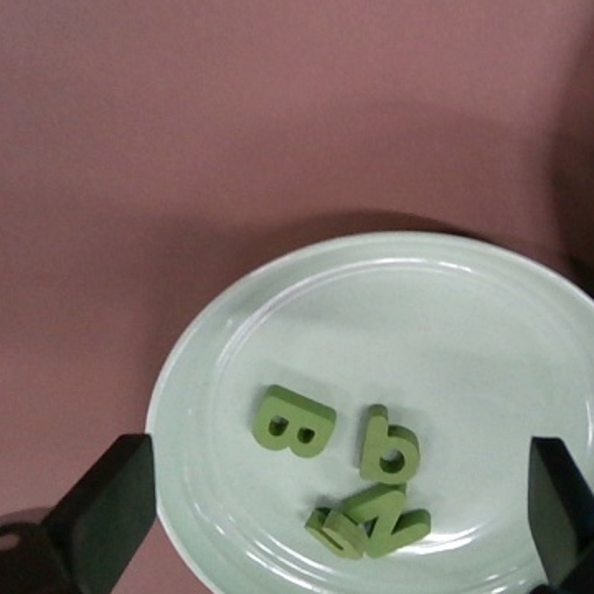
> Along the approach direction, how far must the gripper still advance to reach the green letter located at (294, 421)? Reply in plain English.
The approach depth from the fingertips to the green letter located at (294, 421) is about 9 cm.
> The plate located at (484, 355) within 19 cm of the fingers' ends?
yes
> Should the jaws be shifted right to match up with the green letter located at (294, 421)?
no
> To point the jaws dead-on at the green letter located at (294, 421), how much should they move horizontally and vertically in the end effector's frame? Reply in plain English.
In the gripper frame, pointing the fingers straight at the green letter located at (294, 421) calls for a shift of 2 cm to the left and 2 cm down.
